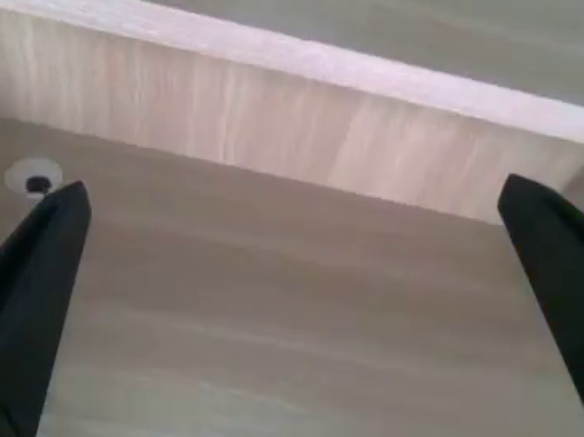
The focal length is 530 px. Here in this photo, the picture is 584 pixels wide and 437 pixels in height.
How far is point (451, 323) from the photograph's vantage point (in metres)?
0.567

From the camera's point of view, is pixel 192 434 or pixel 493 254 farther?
pixel 493 254

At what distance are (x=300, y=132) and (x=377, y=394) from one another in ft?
0.892

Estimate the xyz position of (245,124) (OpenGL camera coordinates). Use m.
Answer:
(-0.050, 0.100, -0.556)

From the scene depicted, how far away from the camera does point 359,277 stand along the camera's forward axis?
57.2 cm

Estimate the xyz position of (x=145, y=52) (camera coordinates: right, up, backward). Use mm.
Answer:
(-143, 163, -503)

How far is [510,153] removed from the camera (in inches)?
22.19

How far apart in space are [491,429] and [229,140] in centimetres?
38.6

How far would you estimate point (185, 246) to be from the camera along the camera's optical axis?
0.534m

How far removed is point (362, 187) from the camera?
0.614 m

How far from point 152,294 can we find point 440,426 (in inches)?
11.43

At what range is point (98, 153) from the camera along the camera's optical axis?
1.891 feet

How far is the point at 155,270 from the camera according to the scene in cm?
50.5

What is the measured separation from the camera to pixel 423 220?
0.635 meters

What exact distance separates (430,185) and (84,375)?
1.349 ft

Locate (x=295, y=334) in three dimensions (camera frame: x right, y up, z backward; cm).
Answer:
(0.3, -11.1, -50.5)

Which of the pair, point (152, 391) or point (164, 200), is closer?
point (152, 391)

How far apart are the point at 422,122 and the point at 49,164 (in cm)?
39.9

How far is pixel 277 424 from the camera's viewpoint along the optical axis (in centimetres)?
44.3

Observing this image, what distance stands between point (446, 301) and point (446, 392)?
10.8 cm
